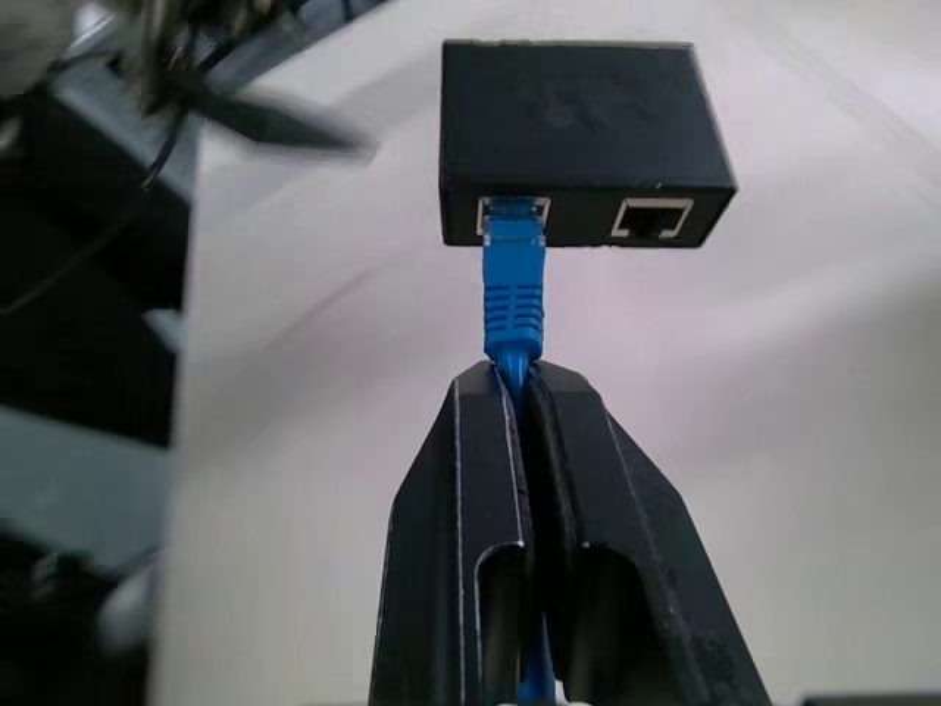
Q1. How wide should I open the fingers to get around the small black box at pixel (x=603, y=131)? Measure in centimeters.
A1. 5 cm

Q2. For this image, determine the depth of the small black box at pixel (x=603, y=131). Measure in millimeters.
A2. 111 mm or so.

